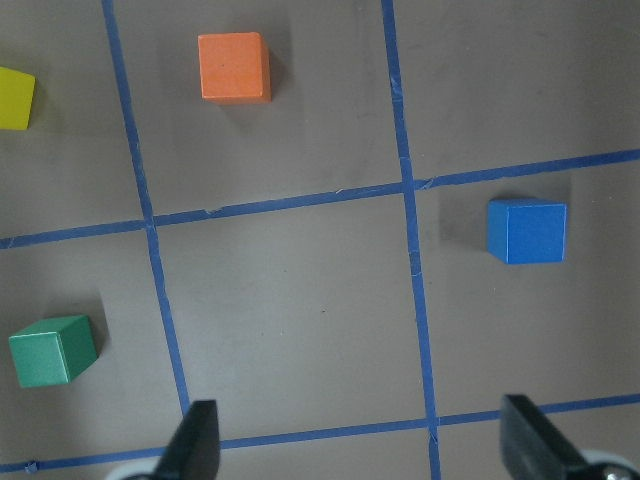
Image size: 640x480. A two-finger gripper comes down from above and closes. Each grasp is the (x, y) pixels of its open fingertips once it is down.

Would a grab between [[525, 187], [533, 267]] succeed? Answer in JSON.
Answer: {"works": true}

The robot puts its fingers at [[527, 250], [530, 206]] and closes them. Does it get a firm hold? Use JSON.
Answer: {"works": false, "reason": "too_narrow"}

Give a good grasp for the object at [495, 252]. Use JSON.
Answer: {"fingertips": [[512, 178], [517, 277]]}

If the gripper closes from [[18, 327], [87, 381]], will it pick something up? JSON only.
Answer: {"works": true}

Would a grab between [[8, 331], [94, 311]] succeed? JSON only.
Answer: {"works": true}

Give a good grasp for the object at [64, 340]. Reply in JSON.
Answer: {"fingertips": [[55, 302], [68, 388]]}

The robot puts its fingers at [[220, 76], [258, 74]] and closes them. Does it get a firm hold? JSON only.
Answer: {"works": false, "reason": "too_narrow"}

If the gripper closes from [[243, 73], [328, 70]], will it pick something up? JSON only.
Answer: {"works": false, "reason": "finger_hits_object"}

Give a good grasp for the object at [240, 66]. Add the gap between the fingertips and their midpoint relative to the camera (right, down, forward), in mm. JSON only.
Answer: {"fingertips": [[197, 74], [280, 72]], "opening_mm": 71, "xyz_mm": [-71, -142, 397]}

